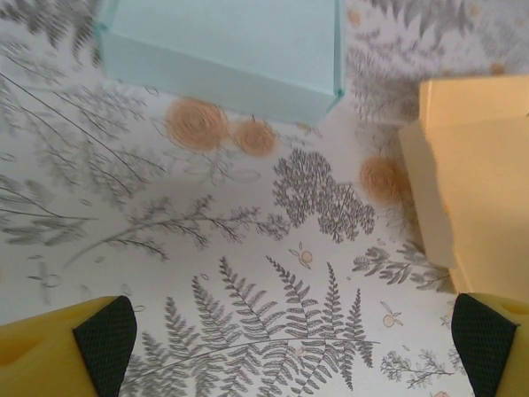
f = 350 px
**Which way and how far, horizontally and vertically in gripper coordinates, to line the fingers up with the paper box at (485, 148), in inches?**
In the gripper frame, pointing the fingers straight at the paper box at (485, 148) calls for a shift of 7.0 inches to the right and 1.4 inches down.

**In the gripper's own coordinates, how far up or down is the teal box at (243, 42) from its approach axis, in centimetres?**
In the tool frame, the vertical correction needed to align with the teal box at (243, 42) is 5.8 centimetres up.

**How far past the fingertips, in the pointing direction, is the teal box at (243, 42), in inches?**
6.5 inches.

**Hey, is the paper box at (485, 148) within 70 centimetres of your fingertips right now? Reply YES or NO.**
YES

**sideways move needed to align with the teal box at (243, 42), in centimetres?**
3.0 centimetres to the left to line up with the teal box at (243, 42).

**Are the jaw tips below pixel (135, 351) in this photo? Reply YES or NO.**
NO.

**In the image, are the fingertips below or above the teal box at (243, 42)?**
In the image, the fingertips are below the teal box at (243, 42).

